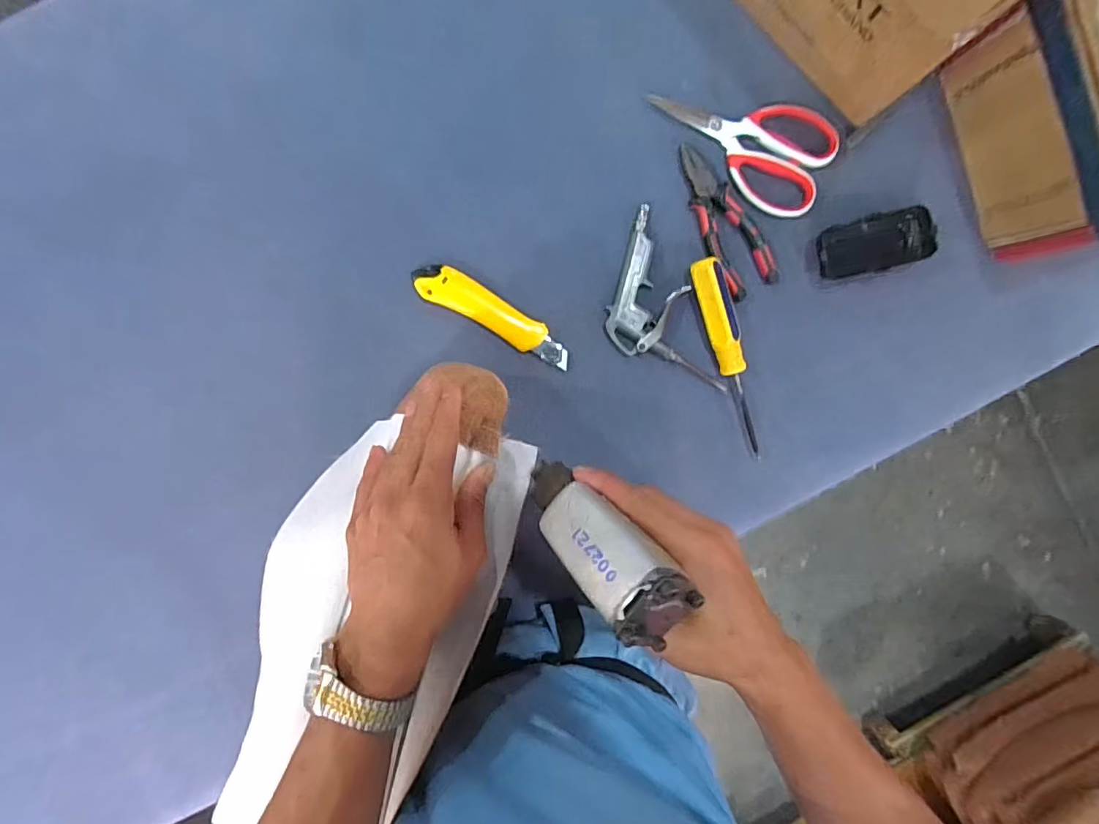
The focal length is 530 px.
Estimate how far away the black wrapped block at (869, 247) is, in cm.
51.0
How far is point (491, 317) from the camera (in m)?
0.502
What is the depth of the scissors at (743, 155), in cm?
50.2
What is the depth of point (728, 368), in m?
0.503
